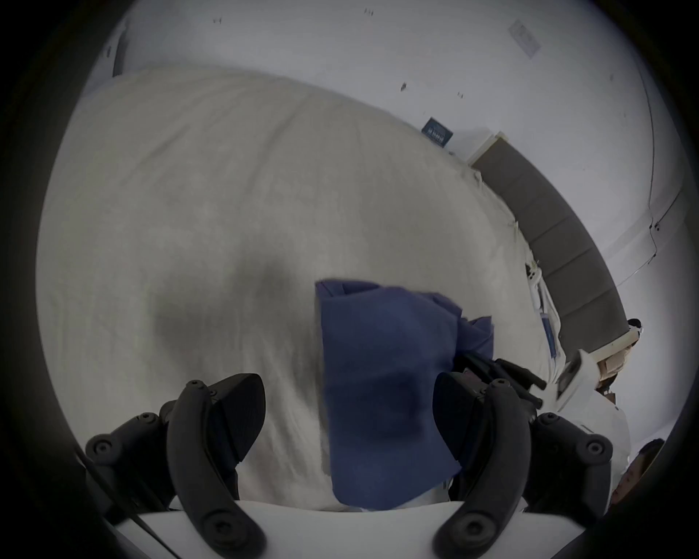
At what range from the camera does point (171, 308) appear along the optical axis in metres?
0.107

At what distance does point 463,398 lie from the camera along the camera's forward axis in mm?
72

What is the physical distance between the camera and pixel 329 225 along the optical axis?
215 millimetres

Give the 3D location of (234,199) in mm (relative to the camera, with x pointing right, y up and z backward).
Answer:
(-113, 79, -171)

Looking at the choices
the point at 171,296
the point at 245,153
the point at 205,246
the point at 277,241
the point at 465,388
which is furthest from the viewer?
the point at 245,153

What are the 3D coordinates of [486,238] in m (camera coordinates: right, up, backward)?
(0.350, 0.108, -0.448)

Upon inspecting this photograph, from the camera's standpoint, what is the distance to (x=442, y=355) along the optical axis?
0.170 meters

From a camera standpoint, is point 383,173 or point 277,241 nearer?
point 277,241

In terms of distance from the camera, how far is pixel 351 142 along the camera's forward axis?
13.85 inches

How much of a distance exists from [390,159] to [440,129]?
2.837 ft

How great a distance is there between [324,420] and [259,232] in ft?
0.535

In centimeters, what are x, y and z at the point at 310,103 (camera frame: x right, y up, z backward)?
(-10.2, 45.4, -39.6)

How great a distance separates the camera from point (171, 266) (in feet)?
0.386

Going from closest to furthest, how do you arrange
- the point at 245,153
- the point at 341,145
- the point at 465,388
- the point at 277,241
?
the point at 465,388, the point at 277,241, the point at 245,153, the point at 341,145

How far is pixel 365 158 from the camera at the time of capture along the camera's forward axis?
0.337m

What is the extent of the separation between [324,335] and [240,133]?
294 mm

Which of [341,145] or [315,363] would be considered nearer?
[315,363]

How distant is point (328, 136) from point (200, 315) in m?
0.361

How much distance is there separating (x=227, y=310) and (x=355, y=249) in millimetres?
139

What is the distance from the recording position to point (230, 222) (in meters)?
0.160

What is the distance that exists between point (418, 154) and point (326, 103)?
31.2 centimetres

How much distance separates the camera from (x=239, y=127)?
22.4 centimetres

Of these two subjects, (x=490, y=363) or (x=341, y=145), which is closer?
(x=490, y=363)
